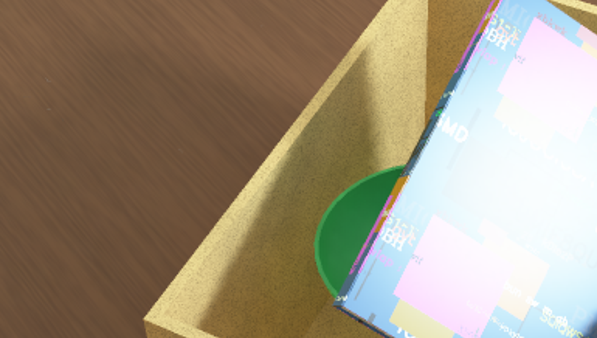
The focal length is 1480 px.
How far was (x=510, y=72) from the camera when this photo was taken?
3.132 feet

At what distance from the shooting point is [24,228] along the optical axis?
1270 millimetres

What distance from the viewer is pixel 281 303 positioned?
3.618ft

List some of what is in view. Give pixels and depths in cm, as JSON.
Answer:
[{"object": "book", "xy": [523, 206], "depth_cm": 94.7}]

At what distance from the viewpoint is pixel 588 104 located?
971 millimetres
